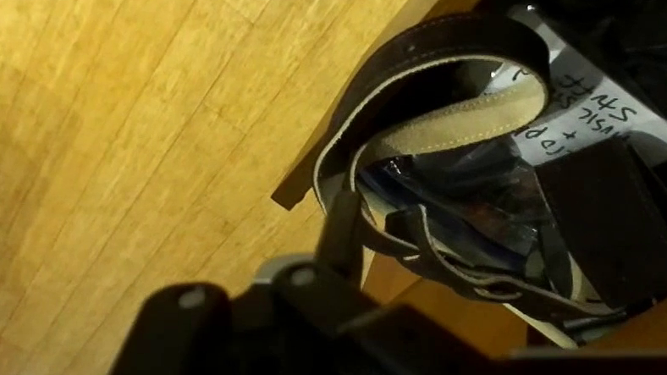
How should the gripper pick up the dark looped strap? Pinch one loop and lift slowly.
Which one's nearer, point (606, 146) or point (278, 52)? Point (606, 146) is nearer.
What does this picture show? A dark strap with a pale underside lies looped over a cluttered container holding a handwritten white label, beside a light wooden floor, with a dark gripper at the bottom.
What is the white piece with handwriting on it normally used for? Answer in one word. Labeling
